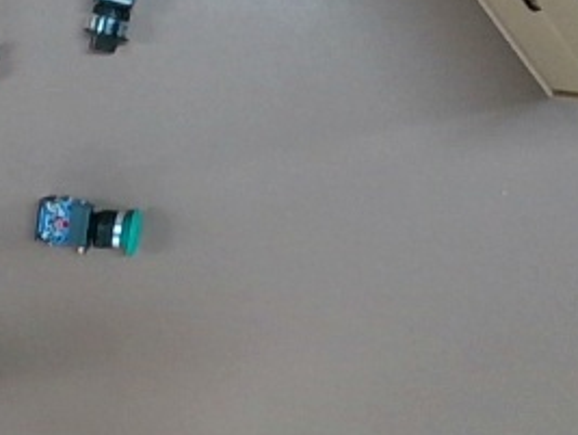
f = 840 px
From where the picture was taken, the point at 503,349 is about 721 mm away.
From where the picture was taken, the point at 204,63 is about 644 mm away.
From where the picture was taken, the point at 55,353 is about 671 mm away.
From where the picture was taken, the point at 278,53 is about 651 mm away.
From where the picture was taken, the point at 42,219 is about 626 mm away.
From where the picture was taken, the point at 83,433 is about 687 mm away.
